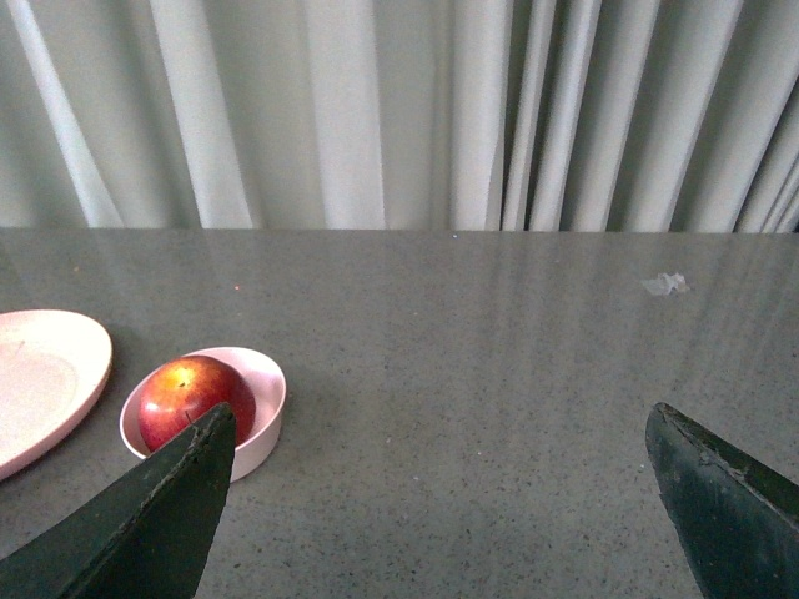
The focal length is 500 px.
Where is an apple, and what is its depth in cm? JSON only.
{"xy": [190, 383], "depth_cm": 33.7}
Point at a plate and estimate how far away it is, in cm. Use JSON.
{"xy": [54, 350], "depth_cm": 48.1}
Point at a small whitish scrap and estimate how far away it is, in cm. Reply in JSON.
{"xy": [667, 283], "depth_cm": 59.6}
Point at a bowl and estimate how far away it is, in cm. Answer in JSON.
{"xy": [265, 377], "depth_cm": 40.9}
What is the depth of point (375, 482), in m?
0.36
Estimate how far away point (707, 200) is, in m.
0.68
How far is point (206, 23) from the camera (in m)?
0.57
